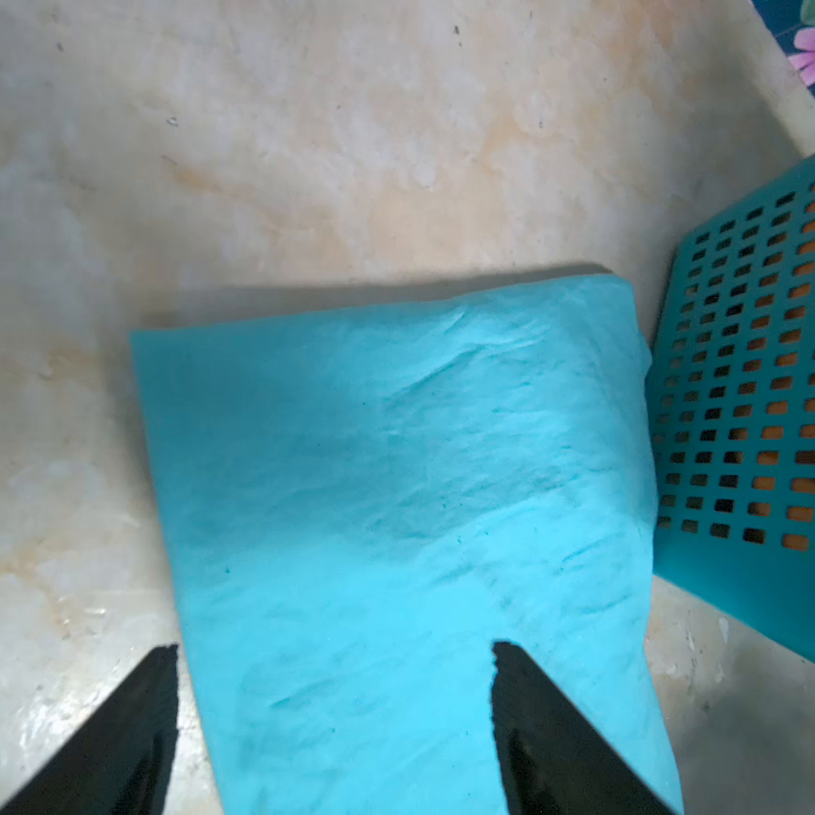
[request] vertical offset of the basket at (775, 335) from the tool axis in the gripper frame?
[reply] You'd move 23 mm up.
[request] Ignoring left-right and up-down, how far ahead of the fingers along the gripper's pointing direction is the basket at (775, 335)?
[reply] It's 135 mm.
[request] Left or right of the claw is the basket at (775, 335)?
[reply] Right, judging by the image.
